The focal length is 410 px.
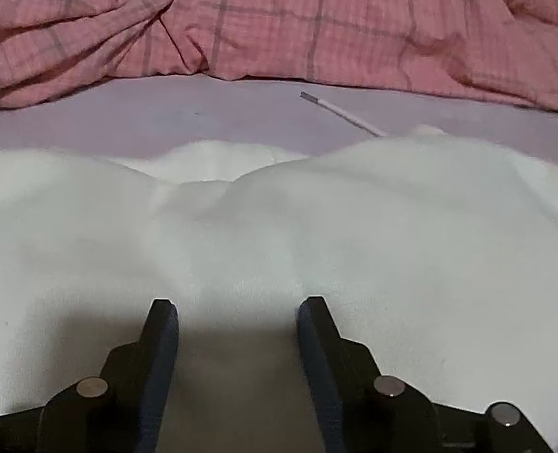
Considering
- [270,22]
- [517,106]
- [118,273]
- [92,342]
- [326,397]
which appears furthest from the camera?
[517,106]

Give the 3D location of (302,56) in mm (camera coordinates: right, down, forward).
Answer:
(28, -182, 409)

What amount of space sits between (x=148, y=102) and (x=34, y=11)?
6.67 inches

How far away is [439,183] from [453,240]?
0.128 ft

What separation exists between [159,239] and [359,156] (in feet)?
0.366

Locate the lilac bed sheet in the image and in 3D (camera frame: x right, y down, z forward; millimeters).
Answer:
[206,111], at (-63, -102, 342)

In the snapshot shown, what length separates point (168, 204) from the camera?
0.175 meters

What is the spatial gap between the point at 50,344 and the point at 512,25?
0.675m

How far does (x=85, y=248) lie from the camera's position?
0.474 feet

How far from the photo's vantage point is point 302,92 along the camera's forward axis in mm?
396

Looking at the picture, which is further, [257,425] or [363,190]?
[363,190]

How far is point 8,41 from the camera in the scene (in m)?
0.310

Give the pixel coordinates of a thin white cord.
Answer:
(344, 114)

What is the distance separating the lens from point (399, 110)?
38.1 centimetres

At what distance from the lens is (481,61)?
44.9cm

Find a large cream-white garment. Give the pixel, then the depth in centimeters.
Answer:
(206, 242), 15.9 centimeters

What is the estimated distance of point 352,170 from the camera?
0.653ft

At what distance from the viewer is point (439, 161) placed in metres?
0.209

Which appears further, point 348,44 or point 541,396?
point 348,44

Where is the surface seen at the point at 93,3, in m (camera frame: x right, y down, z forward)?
(-0.201, -0.248, 0.364)
